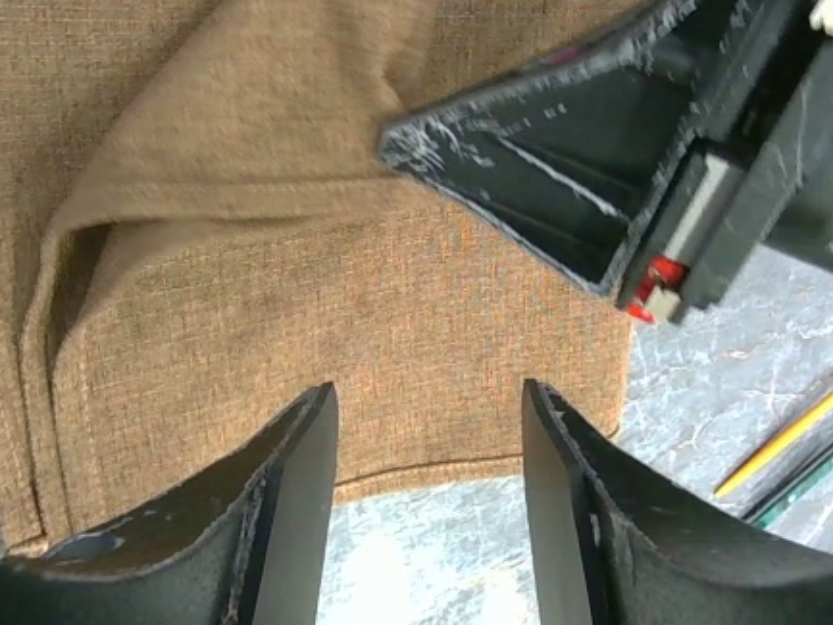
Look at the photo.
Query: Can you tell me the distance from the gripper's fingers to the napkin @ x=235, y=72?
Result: About 116 mm from the napkin @ x=235, y=72.
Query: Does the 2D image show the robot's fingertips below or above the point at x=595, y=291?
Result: In the 2D image, the robot's fingertips are below the point at x=595, y=291.
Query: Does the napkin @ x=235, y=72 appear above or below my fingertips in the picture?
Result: The napkin @ x=235, y=72 appears above the fingertips in the picture.
